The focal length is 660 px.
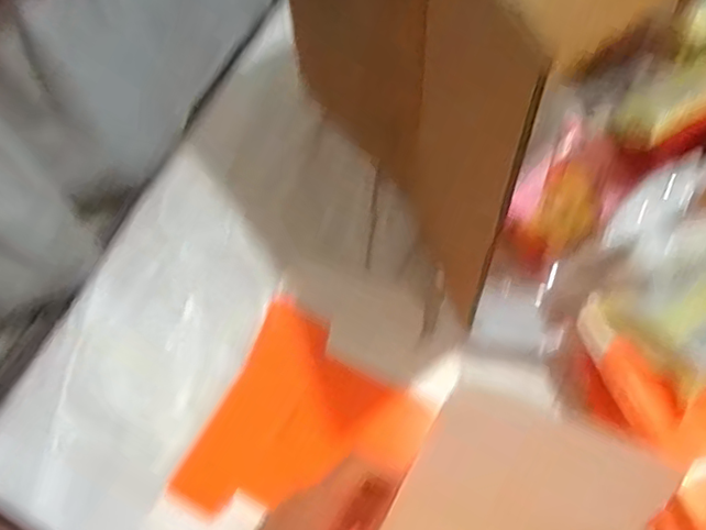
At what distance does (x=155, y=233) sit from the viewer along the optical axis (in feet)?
1.960

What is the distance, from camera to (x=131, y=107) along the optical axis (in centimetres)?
130.9

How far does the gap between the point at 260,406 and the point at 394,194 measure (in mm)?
227

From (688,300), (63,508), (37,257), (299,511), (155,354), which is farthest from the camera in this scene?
(37,257)

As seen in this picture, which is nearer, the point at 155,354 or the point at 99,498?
the point at 99,498

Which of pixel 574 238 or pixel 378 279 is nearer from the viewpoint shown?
pixel 574 238

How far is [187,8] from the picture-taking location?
4.214 ft

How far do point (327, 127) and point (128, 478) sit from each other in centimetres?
35.6

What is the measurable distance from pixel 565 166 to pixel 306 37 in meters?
0.270

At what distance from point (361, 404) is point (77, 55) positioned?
921mm

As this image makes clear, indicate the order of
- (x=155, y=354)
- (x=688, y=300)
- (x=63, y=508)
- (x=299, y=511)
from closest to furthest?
(x=299, y=511), (x=688, y=300), (x=63, y=508), (x=155, y=354)

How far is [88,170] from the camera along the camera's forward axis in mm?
1299

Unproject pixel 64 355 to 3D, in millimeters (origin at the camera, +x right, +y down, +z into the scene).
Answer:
(-235, 74, 537)

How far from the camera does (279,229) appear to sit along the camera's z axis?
1.945 ft

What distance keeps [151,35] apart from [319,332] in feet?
3.076

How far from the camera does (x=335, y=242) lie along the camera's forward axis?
583 mm

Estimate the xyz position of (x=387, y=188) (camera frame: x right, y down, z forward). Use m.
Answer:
(0.032, -0.070, 0.605)

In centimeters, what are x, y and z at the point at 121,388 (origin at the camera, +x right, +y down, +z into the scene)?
(-18.2, 9.7, 51.9)

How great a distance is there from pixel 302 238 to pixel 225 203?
0.275 ft

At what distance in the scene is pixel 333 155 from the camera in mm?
623

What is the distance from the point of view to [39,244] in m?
1.148

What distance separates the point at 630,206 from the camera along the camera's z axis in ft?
1.533

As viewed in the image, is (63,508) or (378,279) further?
(378,279)
